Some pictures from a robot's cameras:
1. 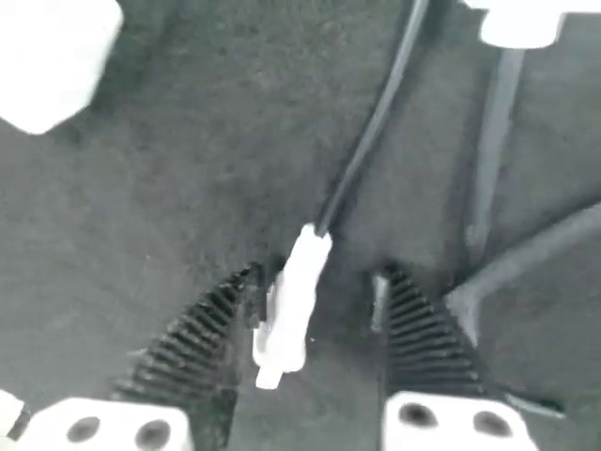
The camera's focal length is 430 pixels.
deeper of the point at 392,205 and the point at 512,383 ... the point at 512,383
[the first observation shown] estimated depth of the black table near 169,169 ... 11.5 cm
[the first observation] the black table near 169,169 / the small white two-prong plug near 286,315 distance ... 5.2 cm
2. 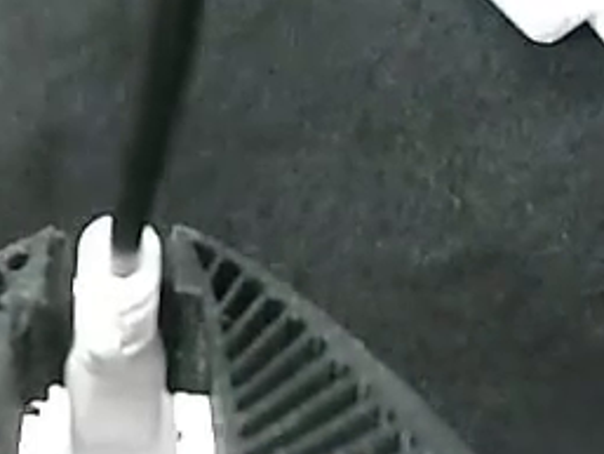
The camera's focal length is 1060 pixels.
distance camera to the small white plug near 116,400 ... 12.8 cm
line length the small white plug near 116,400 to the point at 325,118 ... 7.7 cm
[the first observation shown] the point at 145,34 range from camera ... 9.8 cm
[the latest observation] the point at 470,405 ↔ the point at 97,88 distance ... 8.5 cm
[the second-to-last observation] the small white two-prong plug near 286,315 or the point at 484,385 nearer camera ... the point at 484,385
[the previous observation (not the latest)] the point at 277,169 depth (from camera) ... 11.2 cm
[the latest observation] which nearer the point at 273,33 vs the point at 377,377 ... the point at 377,377
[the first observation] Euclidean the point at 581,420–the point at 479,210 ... 9.9 cm
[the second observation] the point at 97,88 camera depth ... 19.3 cm
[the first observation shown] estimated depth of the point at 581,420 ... 15.1 cm
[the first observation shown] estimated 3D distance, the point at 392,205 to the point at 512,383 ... 8.2 cm
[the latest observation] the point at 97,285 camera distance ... 12.3 cm
